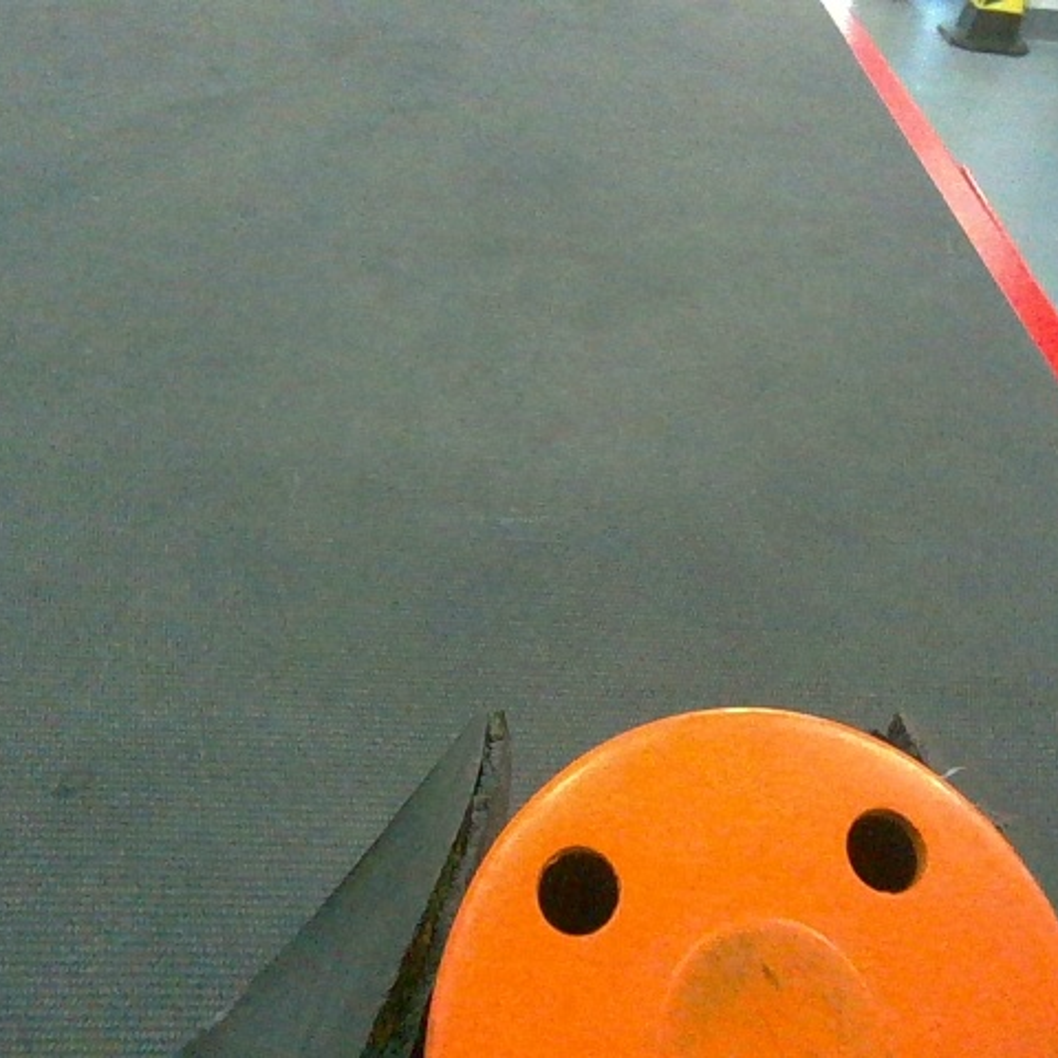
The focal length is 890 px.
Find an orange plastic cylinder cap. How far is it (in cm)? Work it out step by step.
Pixel: (763, 909)
Edges: (472, 882), (1037, 882)
Size in pixels = 1037 − 472 = 565 px
Physical size ≈ 4.4 cm
Distance = focal length × physical size ÷ size in pixels = 890 × 4.4 ÷ 565 = 6.9 cm
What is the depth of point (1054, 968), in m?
0.068
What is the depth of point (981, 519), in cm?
37.0
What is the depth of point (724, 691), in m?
0.294
